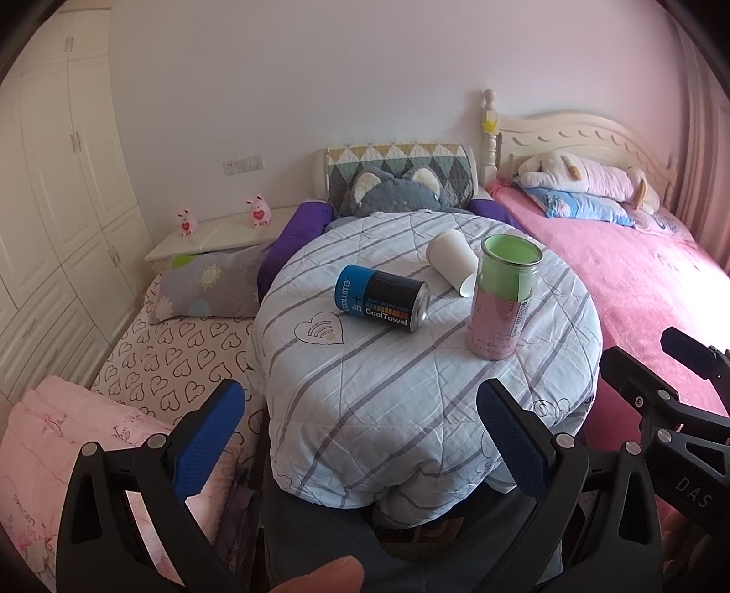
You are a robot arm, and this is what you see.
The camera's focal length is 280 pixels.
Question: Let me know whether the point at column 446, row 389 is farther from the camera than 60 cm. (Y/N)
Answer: N

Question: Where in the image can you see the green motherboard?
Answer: I can't find the green motherboard in this picture.

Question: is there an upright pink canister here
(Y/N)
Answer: Y

